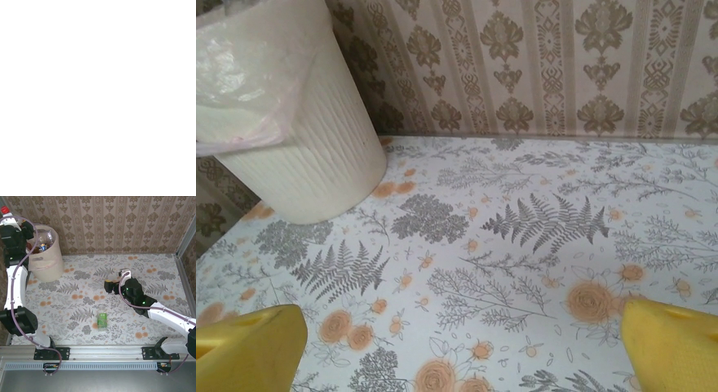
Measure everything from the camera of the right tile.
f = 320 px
3D distance between the bin near [302, 155] and the surface at [419, 328]	287 millimeters
sensor-to-bin near [302, 155] distance	448 millimeters
the surface at [392, 344] range from camera	345 millimeters
camera range to the surface at [300, 268]	466 millimeters
nearer the camera, the surface at [622, 227] or the surface at [530, 150]	The surface at [622, 227]
